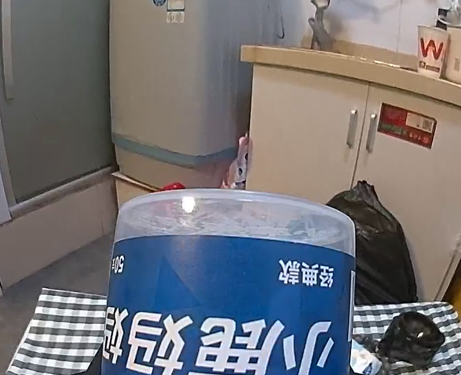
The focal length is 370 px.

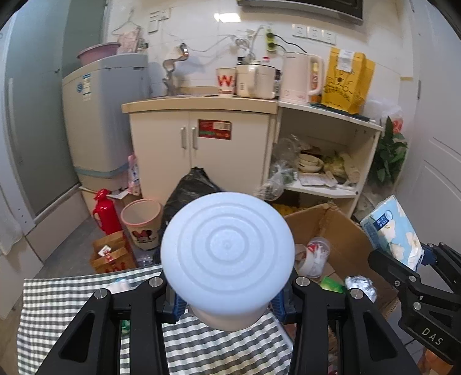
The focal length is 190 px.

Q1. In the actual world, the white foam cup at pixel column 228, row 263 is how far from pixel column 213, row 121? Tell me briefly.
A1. Looks like 74.9 cm.

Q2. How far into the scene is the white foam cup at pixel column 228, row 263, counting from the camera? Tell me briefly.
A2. Looks like 6.1 cm.

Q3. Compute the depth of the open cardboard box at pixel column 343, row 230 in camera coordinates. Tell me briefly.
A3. Maybe 37.6 cm.

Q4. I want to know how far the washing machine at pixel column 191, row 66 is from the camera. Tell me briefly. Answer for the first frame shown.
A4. Roughly 103.9 cm.

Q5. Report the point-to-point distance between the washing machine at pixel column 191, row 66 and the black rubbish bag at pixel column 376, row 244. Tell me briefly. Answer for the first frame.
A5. Looks like 70.5 cm.

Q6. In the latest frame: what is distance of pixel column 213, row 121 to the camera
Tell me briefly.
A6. It's about 74.5 cm away.

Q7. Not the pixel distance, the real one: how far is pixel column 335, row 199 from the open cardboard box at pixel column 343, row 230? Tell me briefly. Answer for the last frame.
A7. Just about 81.1 cm.

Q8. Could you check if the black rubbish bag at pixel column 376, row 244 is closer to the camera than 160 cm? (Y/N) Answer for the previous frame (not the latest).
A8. Y

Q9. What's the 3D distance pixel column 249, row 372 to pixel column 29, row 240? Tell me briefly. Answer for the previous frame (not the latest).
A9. Roughly 137.9 cm in a straight line.

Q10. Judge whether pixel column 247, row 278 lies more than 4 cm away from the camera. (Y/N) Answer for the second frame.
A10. Y

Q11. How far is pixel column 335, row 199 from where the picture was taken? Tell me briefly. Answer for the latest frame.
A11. The camera is 107.8 cm from pixel column 335, row 199.

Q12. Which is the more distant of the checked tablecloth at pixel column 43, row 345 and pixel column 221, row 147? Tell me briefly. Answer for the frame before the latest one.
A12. The farther one is pixel column 221, row 147.

